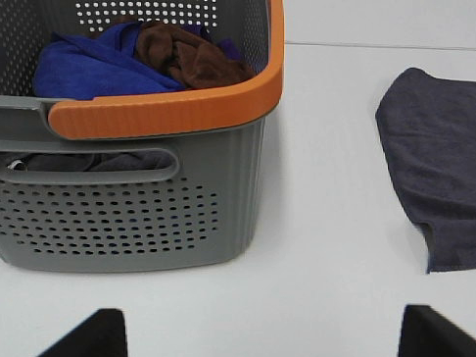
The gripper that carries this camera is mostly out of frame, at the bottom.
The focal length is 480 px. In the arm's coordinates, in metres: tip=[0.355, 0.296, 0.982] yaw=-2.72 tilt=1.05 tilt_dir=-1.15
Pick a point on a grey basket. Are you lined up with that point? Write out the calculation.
Grey basket: at (126, 211)
Spot straight below the gripper: below the image
Gap right in the image ~ -0.095 m
Gap up in the image ~ 0.175 m
Image right, in the arm's axes = (cos(yaw), sin(yaw)) = (cos(-2.72), sin(-2.72)) = (-0.912, -0.409)
Image up, in the arm's axes = (-sin(yaw), cos(yaw)) = (0.409, -0.912)
Move = gap right * image right + gap up * image up = -0.095 * (-0.912, -0.409) + 0.175 * (0.409, -0.912) = (0.158, -0.121) m
Goal = tip + move = (0.355, 0.296) + (0.158, -0.121) = (0.513, 0.175) m
Length of the move = sqrt(0.158**2 + (-0.121)**2) = 0.199 m
Lined up (within 0.02 m)? 0.199 >= 0.02, so no
